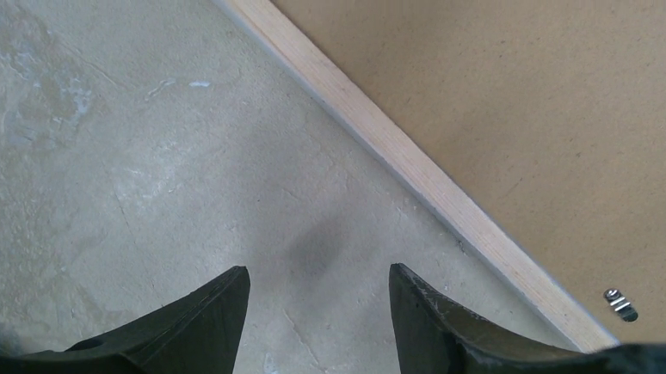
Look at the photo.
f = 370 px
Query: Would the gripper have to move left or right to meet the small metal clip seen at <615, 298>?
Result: Right.
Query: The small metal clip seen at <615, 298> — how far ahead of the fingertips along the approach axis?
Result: Estimated 2.0 cm.
